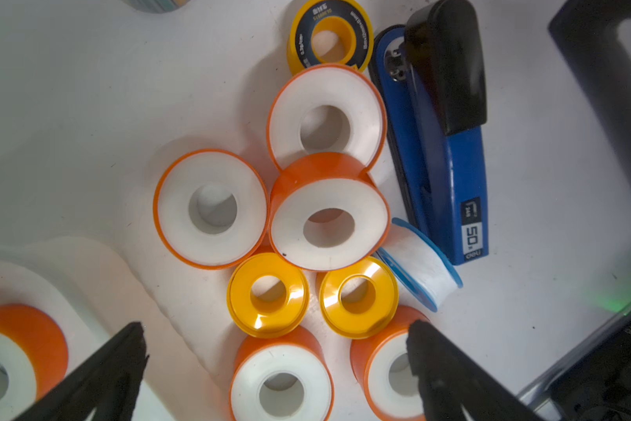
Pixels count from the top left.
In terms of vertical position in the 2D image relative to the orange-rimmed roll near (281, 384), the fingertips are further up.
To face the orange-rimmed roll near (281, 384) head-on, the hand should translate 0.2 centimetres to the left and 13.1 centimetres down.
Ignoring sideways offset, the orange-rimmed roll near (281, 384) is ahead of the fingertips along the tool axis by 5.5 centimetres.
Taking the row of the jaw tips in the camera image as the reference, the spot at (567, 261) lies above it.
